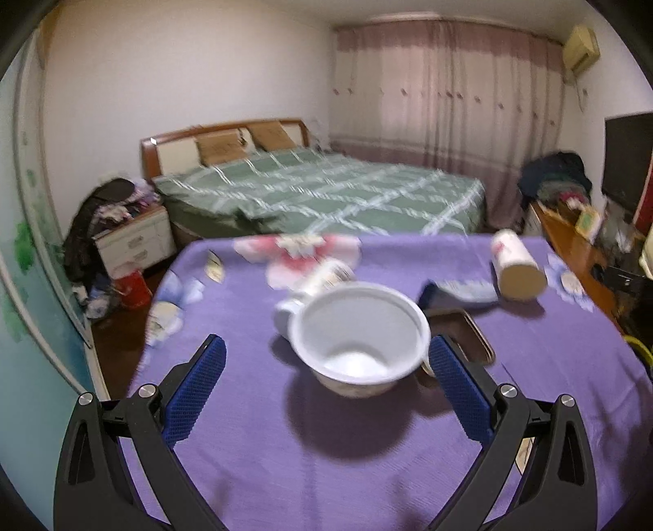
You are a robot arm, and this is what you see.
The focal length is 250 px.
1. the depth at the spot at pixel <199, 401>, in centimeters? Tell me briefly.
7.7 cm from the camera.
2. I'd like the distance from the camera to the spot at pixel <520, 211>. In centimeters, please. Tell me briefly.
Somewhere near 206.9 cm.
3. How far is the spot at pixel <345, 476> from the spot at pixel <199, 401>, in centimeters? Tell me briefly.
That's roughly 10.6 cm.
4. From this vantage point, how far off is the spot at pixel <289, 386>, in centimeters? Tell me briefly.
It's about 17.5 cm away.
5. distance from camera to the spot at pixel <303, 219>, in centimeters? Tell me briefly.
Roughly 93.7 cm from the viewpoint.
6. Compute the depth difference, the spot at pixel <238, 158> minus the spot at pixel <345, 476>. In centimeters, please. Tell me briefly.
The spot at pixel <238, 158> is 183.1 cm farther back.
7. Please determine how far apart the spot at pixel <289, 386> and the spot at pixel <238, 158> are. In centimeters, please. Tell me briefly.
I'd say 217.9 cm.
